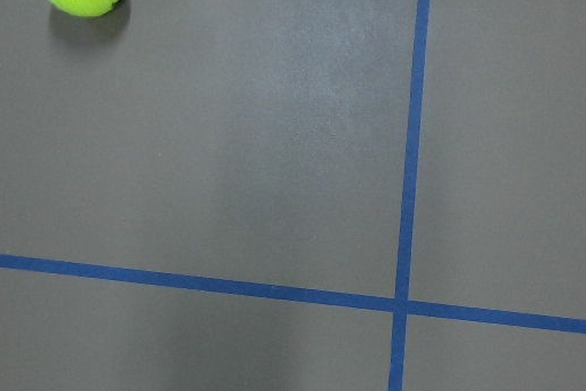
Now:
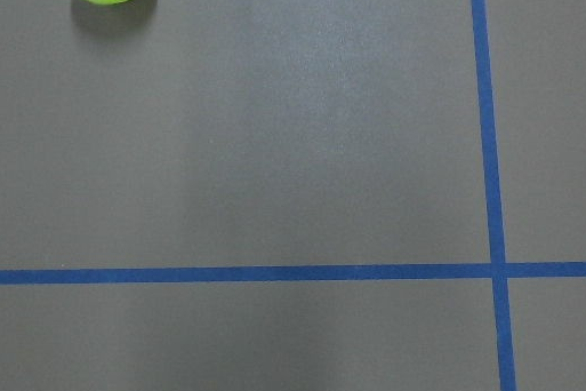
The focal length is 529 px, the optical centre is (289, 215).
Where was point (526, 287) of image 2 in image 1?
[422, 324]
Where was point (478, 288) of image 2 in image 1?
[380, 320]
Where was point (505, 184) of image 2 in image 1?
[418, 229]
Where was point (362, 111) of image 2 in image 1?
[300, 145]
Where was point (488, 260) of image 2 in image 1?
[392, 295]
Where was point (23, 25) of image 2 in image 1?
[3, 25]
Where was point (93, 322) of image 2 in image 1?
[28, 307]
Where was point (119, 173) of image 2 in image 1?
[71, 173]
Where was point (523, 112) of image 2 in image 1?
[444, 166]
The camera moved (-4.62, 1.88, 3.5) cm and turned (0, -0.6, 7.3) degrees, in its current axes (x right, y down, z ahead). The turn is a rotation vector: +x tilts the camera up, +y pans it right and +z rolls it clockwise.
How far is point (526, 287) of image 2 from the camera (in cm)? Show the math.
Same point in image 1: (422, 324)
Lens distortion: small
Corrected for the turn = (422, 324) rotated by (0, 0.6, -7.3) degrees = (441, 306)
Parallax in x = 441 - 526 = -85 px
Pixels from centre = 441 - 289 = 152 px
Depth = (focal length × move right - pixels from centre × move ahead) / parallax = (529 × (-4.62) - 152 × 3.5) / (-85) = (-2443.98 - 532) / (-85) = -2975.98 / (-85) = 35.0 cm
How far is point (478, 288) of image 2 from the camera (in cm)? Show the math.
Same point in image 1: (380, 320)
Lens distortion: small
Corrected for the turn = (380, 320) rotated by (0, 0.6, -7.3) degrees = (398, 307)
Parallax in x = 398 - 478 = -80 px
Pixels from centre = 398 - 289 = 109 px
Depth = (focal length × move right - pixels from centre × move ahead) / parallax = (529 × (-4.62) - 109 × 3.5) / (-80) = (-2443.98 - 381.5) / (-80) = -2825.48 / (-80) = 35.3 cm
